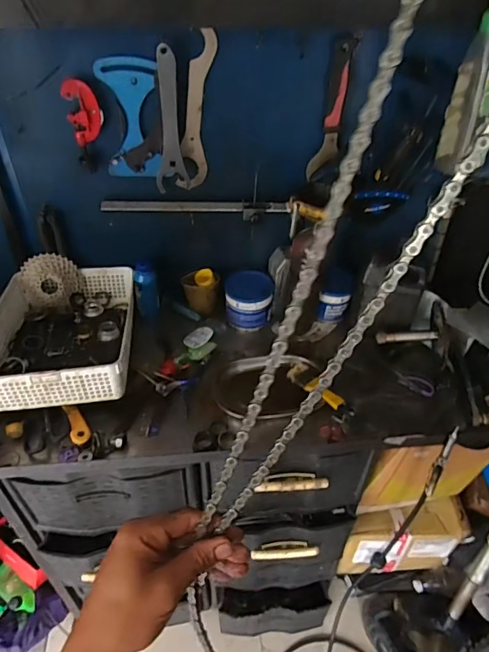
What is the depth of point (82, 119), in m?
0.773
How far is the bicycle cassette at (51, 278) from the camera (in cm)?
95.3
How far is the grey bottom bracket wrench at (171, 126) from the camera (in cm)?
79.3
